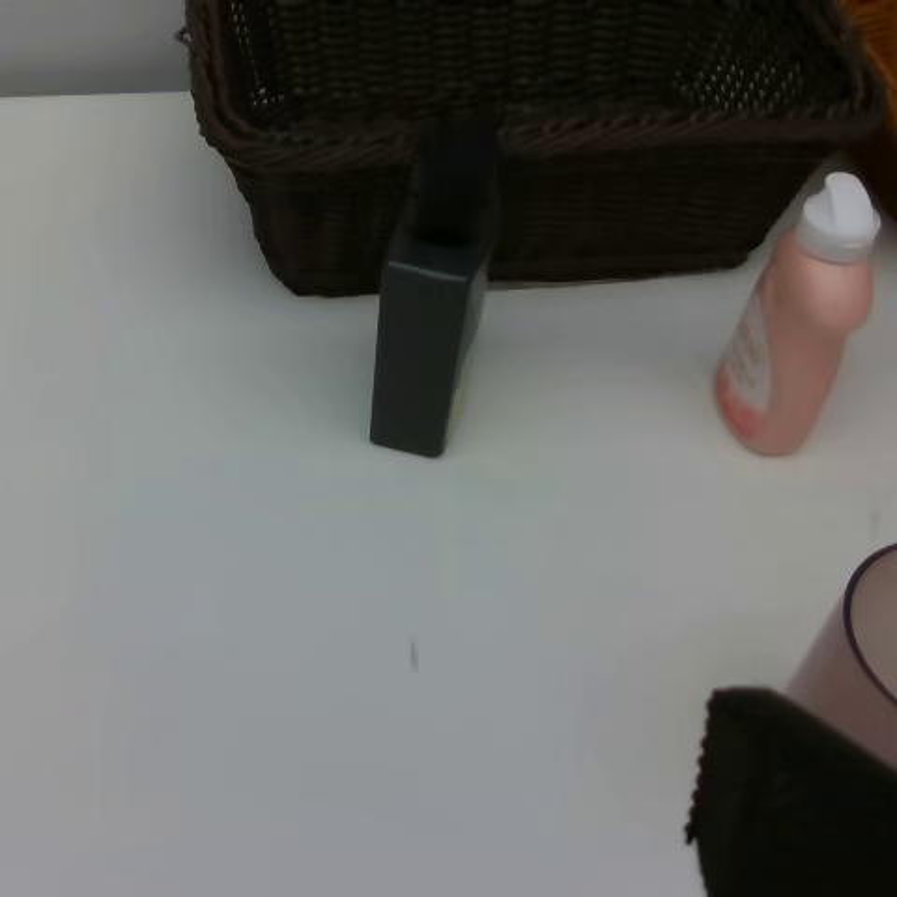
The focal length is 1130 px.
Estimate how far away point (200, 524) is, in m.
0.461
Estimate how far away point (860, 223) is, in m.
0.405
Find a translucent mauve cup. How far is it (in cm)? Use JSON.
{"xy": [845, 683], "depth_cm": 32.9}
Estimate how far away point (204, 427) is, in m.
0.495
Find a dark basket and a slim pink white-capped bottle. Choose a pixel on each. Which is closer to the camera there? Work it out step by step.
Dark basket: at (666, 122), depth ≈ 47.2 cm
Slim pink white-capped bottle: at (811, 298), depth ≈ 42.5 cm
Comparison: 42.5 < 47.2
Closer: slim pink white-capped bottle
